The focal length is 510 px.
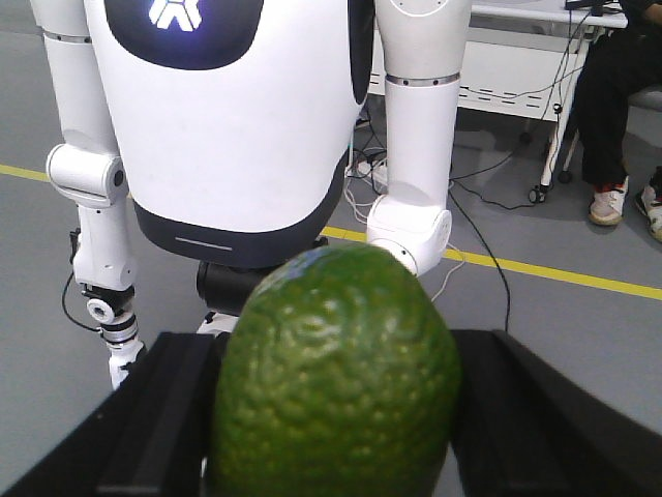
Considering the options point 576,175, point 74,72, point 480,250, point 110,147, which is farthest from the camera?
point 576,175

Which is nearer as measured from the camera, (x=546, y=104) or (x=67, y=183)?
(x=67, y=183)

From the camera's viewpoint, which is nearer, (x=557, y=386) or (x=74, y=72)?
(x=557, y=386)

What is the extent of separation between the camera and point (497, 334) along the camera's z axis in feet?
0.356

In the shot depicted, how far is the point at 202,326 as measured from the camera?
1.174 meters

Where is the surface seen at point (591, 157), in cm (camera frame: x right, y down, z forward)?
(107.9, -30.1, 211.8)

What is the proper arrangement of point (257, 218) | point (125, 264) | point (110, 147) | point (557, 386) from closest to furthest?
point (557, 386) → point (257, 218) → point (110, 147) → point (125, 264)

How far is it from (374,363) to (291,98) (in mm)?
463

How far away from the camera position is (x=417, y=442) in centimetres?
9.3

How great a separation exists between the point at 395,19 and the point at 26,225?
2073 millimetres

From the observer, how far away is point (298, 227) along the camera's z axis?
62.2 cm

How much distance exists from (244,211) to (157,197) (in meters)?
0.110

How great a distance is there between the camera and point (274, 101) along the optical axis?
0.518 metres

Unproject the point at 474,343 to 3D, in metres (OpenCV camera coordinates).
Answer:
(0.030, 0.023, 0.106)

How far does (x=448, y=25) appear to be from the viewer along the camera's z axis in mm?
512

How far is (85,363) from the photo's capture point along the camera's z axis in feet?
5.066

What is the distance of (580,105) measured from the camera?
2056 millimetres

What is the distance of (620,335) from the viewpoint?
1650 millimetres

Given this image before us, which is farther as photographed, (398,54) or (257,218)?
(257,218)

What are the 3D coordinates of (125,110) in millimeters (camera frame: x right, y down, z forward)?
(-224, -133, 568)

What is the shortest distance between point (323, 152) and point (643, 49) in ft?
6.276

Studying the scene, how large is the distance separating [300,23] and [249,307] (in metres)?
0.438

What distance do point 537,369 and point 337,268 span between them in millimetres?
41
